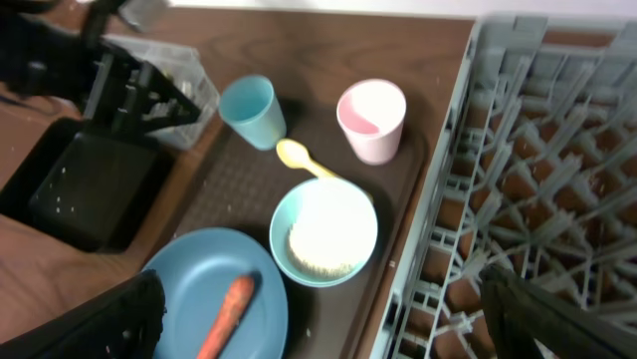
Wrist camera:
The camera depth at the spot at 537,169 is 36 cm.
The spot at 291,258 appears at a camera distance of 37 cm.
By my estimate, the spot at 586,261 is 30 cm from the camera.
